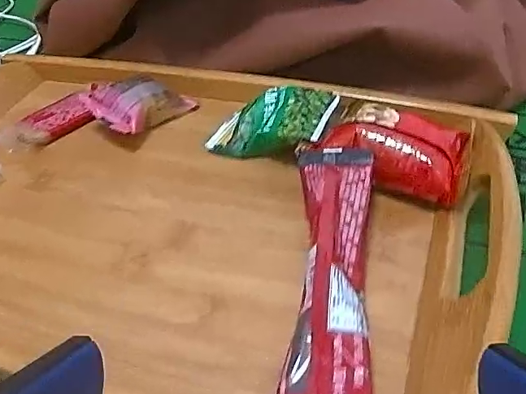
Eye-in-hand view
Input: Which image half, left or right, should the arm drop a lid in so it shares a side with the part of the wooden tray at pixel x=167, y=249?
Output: left
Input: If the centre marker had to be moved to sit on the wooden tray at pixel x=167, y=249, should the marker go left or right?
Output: left
